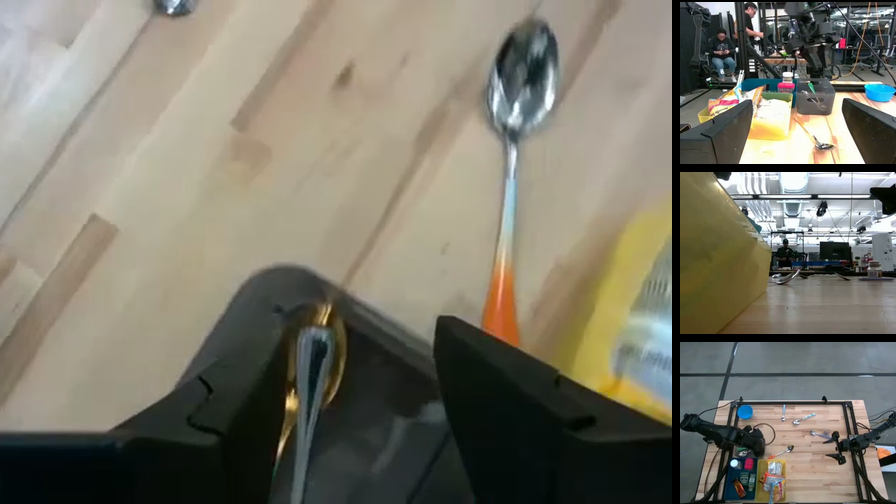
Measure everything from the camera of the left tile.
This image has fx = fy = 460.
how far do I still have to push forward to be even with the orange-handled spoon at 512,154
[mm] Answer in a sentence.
Depth-wise, along the approach, the orange-handled spoon at 512,154 lies in front of the fingers by 189 mm.

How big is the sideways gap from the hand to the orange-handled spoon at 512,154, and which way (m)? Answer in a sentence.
The sideways correction needed to align the end effector with the orange-handled spoon at 512,154 is 0.109 m right.

